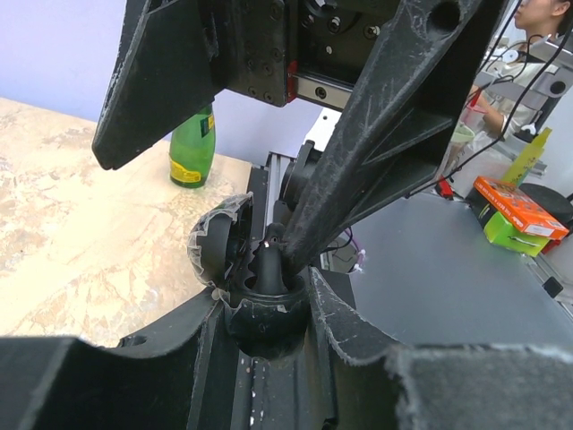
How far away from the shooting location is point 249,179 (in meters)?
0.650

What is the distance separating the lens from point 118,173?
544 millimetres

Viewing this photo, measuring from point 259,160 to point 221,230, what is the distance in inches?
26.76

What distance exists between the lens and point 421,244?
0.620 meters

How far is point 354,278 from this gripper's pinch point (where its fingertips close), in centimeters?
36.1

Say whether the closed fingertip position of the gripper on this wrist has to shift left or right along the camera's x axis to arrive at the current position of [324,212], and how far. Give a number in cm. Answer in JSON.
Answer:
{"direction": "right", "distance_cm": 1.7}

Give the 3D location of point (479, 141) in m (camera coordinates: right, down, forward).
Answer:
(0.429, -0.173, 0.792)

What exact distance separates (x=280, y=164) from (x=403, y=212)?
0.879 feet

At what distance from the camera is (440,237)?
0.657m

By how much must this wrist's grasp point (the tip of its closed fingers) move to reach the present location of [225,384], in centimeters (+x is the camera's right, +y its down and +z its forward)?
(-0.9, 1.9, -5.7)

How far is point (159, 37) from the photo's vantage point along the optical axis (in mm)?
136

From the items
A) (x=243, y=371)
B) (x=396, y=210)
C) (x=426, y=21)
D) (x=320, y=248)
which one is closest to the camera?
(x=426, y=21)

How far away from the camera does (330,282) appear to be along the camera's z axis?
1.534 feet

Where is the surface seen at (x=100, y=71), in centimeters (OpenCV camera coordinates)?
(-35.8, -27.4, 64.5)

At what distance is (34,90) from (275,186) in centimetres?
50.2

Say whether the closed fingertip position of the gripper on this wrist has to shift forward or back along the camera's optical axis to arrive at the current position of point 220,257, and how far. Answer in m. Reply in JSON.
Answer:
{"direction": "back", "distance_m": 0.054}

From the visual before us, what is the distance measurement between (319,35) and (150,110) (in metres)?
0.080

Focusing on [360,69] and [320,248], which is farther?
[360,69]

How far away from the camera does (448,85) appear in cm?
11.8

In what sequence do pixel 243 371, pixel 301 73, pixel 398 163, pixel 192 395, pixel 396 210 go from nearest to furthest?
pixel 192 395, pixel 398 163, pixel 301 73, pixel 243 371, pixel 396 210

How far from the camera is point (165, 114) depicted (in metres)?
0.155

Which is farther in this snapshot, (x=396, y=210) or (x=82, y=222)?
(x=396, y=210)

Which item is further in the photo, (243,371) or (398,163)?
(243,371)

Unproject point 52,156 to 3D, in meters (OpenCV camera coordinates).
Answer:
(-0.368, -0.094, 0.529)

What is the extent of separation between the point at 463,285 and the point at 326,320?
1.777 ft

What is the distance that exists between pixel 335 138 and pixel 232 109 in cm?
64.1

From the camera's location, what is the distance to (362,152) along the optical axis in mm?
98
